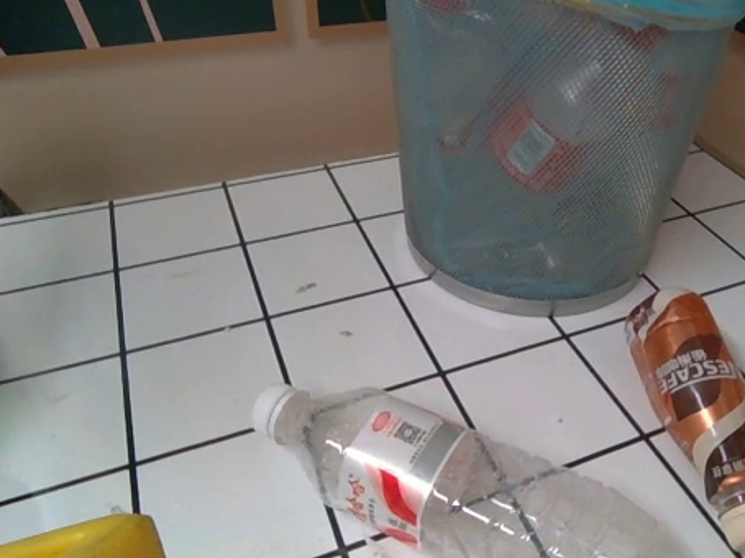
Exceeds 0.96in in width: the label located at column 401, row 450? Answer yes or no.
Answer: Yes
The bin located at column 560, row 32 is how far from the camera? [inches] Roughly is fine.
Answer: Around 13in
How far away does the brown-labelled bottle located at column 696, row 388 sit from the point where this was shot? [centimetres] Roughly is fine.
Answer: Around 38cm
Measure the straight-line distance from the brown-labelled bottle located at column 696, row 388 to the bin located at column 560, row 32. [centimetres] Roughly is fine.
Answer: Around 21cm
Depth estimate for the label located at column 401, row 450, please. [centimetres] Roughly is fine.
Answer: Around 33cm
